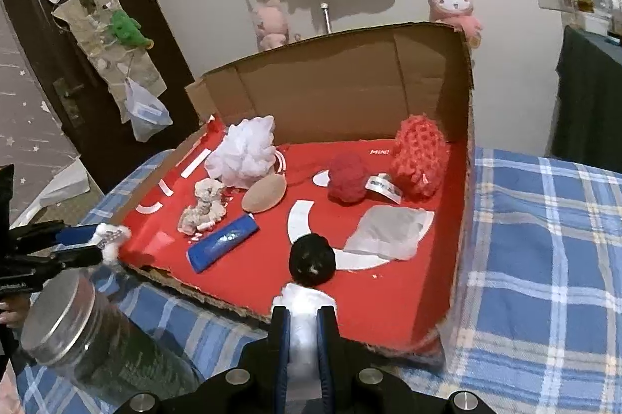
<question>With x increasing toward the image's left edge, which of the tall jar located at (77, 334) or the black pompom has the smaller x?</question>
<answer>The black pompom.</answer>
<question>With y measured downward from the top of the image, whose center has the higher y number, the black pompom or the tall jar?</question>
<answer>The tall jar.</answer>
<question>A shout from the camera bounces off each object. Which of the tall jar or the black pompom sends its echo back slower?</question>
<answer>The black pompom.</answer>
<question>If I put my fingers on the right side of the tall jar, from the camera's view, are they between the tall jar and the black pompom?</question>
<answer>Yes.</answer>
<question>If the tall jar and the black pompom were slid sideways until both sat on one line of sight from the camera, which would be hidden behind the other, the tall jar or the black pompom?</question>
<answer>The black pompom.</answer>
